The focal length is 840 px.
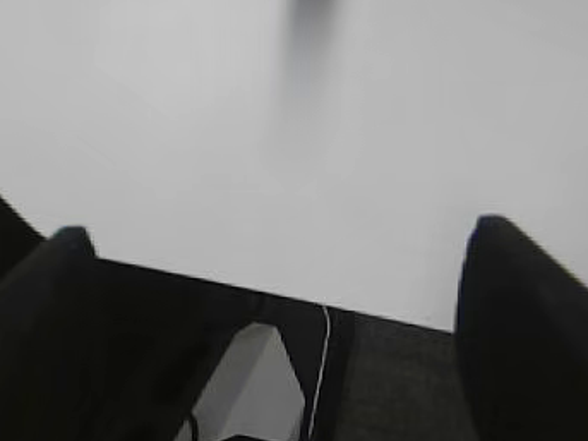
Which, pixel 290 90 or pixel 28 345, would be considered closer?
pixel 28 345

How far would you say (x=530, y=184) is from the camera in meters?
0.332

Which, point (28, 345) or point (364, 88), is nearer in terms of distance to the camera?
point (28, 345)

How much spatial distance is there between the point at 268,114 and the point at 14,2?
0.385 feet

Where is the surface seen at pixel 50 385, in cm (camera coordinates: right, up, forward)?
(-2.8, -1.8, 9.9)

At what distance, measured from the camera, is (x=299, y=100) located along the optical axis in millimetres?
338

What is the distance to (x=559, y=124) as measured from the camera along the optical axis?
32.8cm

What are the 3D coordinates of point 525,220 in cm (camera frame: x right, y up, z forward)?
(9.1, 0.0, 33.4)

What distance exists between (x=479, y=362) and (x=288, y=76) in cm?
23.8

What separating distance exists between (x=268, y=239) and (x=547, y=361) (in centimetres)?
25.8

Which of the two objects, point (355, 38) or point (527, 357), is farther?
point (355, 38)

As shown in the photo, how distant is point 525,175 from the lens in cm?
33.1

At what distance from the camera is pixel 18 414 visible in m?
0.088

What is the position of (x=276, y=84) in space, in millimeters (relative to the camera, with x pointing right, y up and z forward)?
(-7, 55, 338)

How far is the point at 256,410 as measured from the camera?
86.6cm

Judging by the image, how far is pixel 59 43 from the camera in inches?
13.60

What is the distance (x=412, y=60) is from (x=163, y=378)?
51.6cm

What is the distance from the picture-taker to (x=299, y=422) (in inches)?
38.73

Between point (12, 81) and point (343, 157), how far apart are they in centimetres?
14.2

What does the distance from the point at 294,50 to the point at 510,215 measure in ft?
0.354

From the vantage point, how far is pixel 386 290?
0.342 metres
